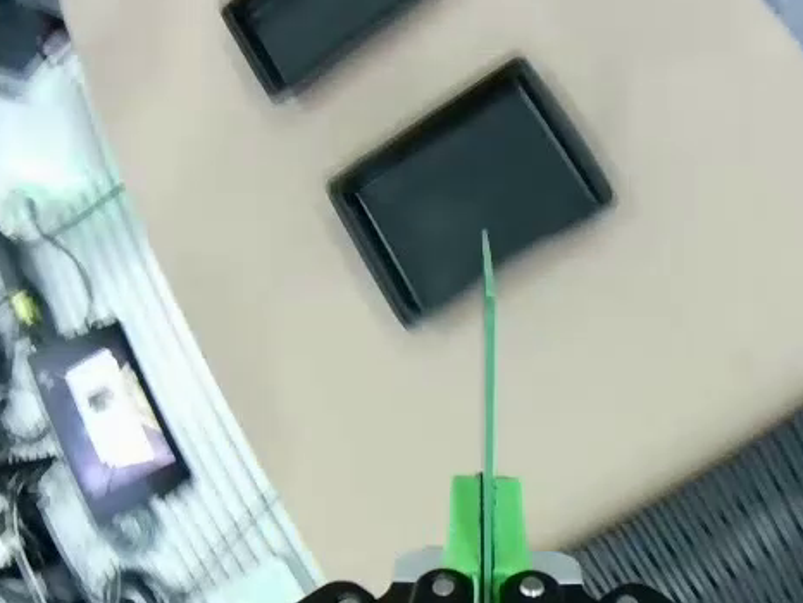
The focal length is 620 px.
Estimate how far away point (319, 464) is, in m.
0.528
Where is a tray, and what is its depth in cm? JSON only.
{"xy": [498, 162], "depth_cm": 47.7}
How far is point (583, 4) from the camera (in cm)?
45.4
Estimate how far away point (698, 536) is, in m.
0.438
